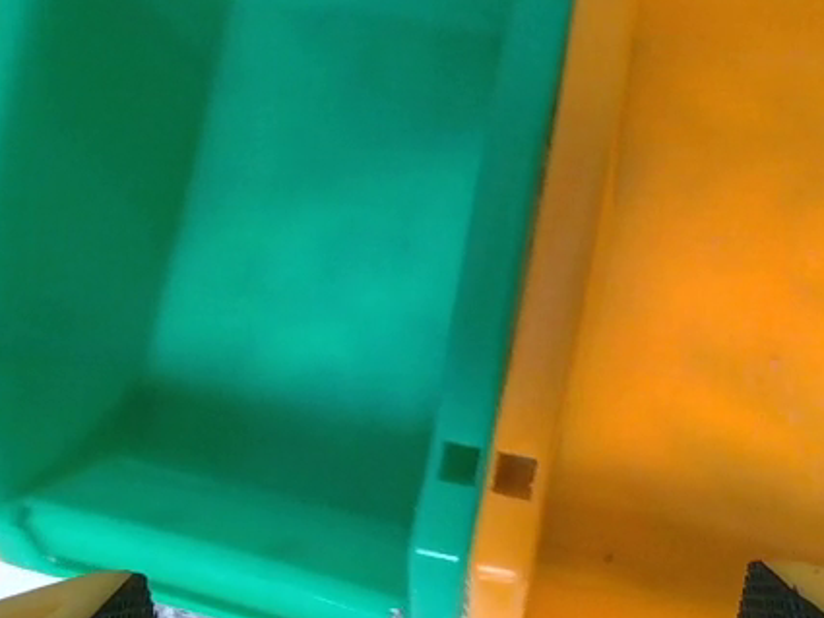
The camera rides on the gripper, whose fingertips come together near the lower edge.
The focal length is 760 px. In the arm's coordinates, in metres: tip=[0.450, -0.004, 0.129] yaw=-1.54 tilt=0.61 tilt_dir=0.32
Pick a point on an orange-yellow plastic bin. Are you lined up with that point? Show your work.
Orange-yellow plastic bin: pixel (784, 343)
Spot straight below the gripper: (484, 554)
Offset right in the picture ≈ 0.068 m
Offset up in the picture ≈ 0.041 m
Picture right, in the arm's axes = (cos(yaw), sin(yaw)) = (cos(-1.54), sin(-1.54)) = (0.031, -1.000)
Picture up, in the arm's axes = (-sin(yaw), cos(yaw)) = (1.000, 0.031)
Move = offset right × picture right + offset up × picture up = 0.068 × (0.031, -1.000) + 0.041 × (1.000, 0.031) = (0.043, -0.067) m
New position = tip + move = (0.450, -0.004) + (0.043, -0.067) = (0.493, -0.071) m
Distance to move = √(0.043² + (-0.067)²) = 0.080 m
Lined up (within 0.02 m)? 0.080 ≥ 0.02, so no
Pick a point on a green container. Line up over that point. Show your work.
Green container: pixel (214, 303)
Spot straight below the gripper: (484, 554)
Offset right in the picture ≈ -0.088 m
Offset up in the picture ≈ 0.058 m
Picture right, in the arm's axes = (cos(yaw), sin(yaw)) = (cos(-1.54), sin(-1.54)) = (0.031, -1.000)
Picture up, in the arm's axes = (-sin(yaw), cos(yaw)) = (1.000, 0.031)
Move = offset right × picture right + offset up × picture up = -0.088 × (0.031, -1.000) + 0.058 × (1.000, 0.031) = (0.055, 0.090) m
New position = tip + move = (0.450, -0.004) + (0.055, 0.090) = (0.505, 0.086) m
Distance to move = √(0.055² + 0.090²) = 0.105 m
Lined up already (within 0.02 m)? 0.105 ≥ 0.02, so no
